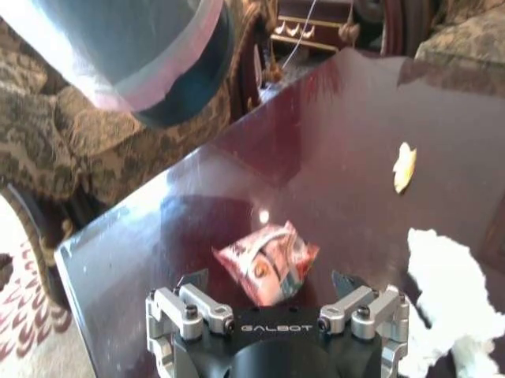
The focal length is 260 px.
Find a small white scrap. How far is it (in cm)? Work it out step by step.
Pixel: (404, 167)
Edges: (396, 191), (410, 149)
Apparent span = sqrt((410 - 396)^2 + (191 - 149)^2) = 44 px
Physical span ≈ 6.8 cm
Distance = focal length * physical span / apparent span = 260 * 6.8 / 44 = 40.2 cm
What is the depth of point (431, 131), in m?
0.47
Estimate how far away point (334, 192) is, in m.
0.40
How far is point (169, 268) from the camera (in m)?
0.34
